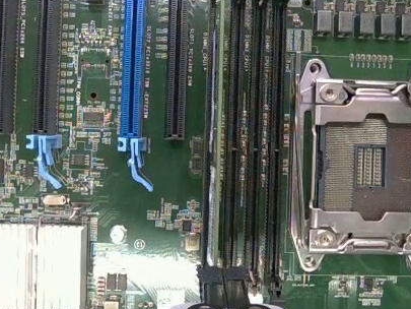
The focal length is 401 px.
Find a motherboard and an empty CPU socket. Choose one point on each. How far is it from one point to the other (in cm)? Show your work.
Motherboard: pixel (132, 239), depth ~ 19.2 cm
Empty CPU socket: pixel (372, 167), depth ~ 19.5 cm
Difference in the image plane ~ 12.1 cm
Depth difference = 19.5 - 19.2 = 0.3 cm
Distance = sqrt(difference in the image plane**2 + depth difference**2) = sqrt(12.1**2 + 0.3**2) = 12.1 cm
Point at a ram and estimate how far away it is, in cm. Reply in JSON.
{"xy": [221, 126], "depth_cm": 19.3}
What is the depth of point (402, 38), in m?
0.20
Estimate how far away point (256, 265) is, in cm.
19.3
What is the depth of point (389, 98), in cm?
19.1
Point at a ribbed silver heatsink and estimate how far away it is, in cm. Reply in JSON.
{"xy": [36, 267], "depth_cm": 18.1}
